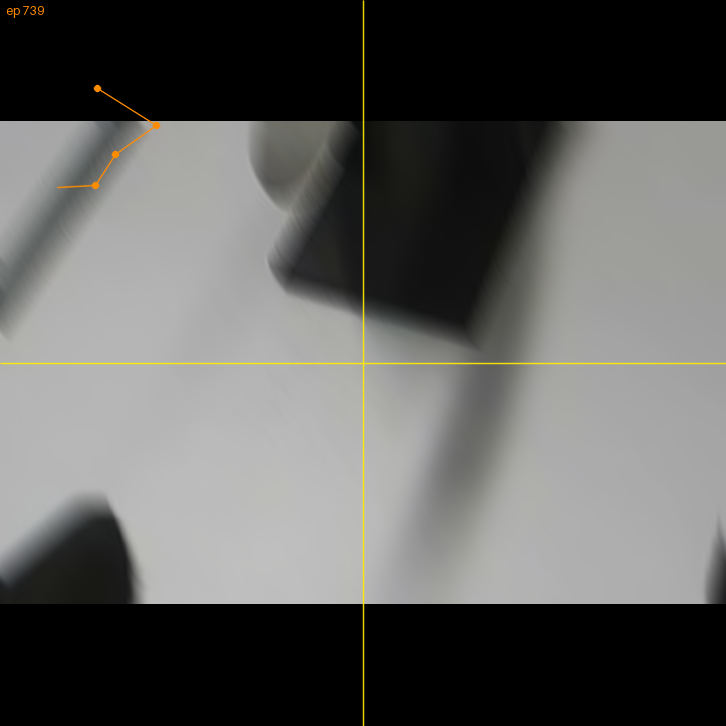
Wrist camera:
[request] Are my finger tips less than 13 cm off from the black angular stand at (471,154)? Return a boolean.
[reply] False
